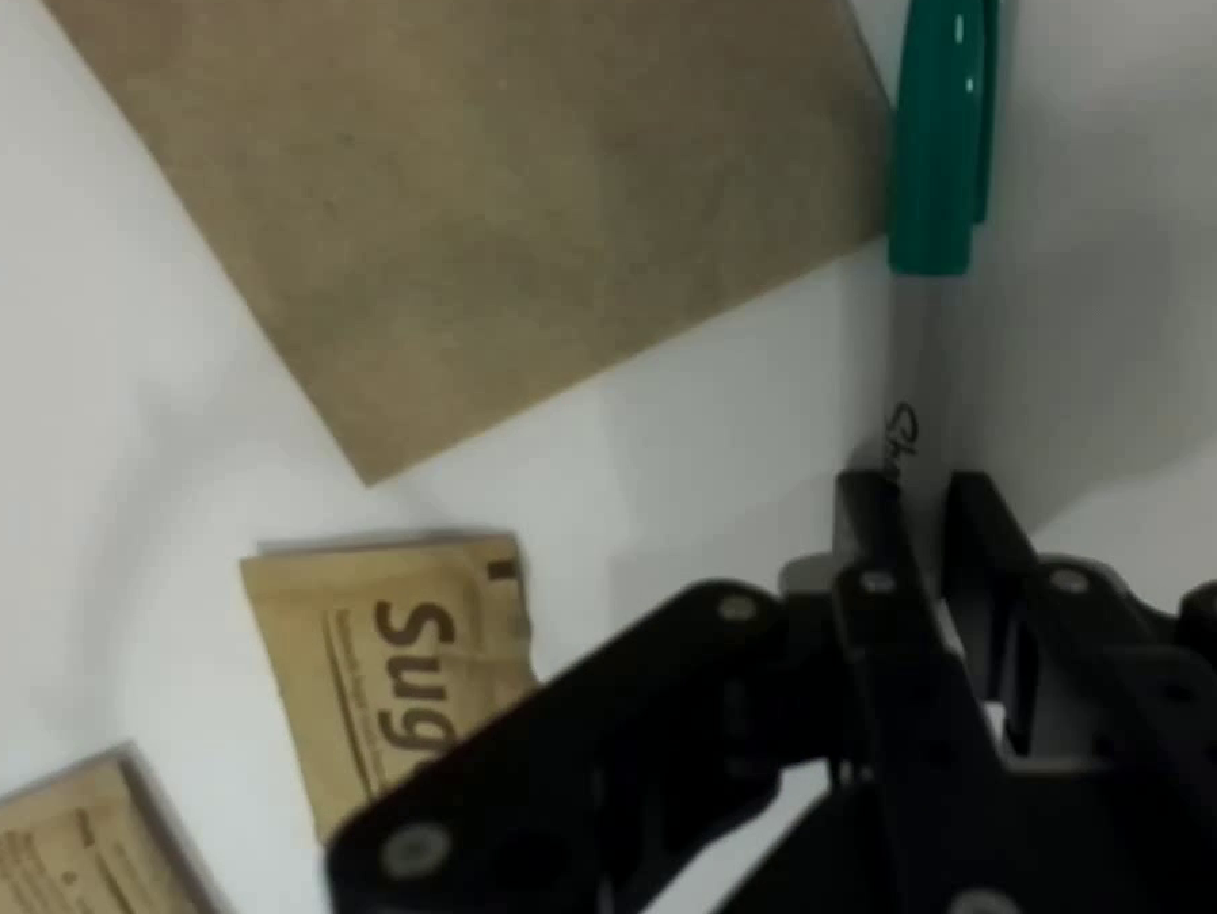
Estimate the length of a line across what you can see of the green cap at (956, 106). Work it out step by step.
True size ≈ 1.5 cm
Opposite edges: (898, 102), (995, 110)
Size in the image = √((995 - 898)² + (110 - 102)²) = 97 px
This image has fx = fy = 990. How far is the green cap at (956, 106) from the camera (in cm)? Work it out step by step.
Depth = focal length × true size / size in the image = 990 × 1.5 / 97 = 15.3 cm
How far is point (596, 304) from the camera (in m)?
0.159
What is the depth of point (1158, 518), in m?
0.170
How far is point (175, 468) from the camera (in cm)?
16.8
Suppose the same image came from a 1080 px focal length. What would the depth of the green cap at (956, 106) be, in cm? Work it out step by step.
Depth = focal length × true size / size in the image = 1080 × 1.5 / 97 = 16.7 cm
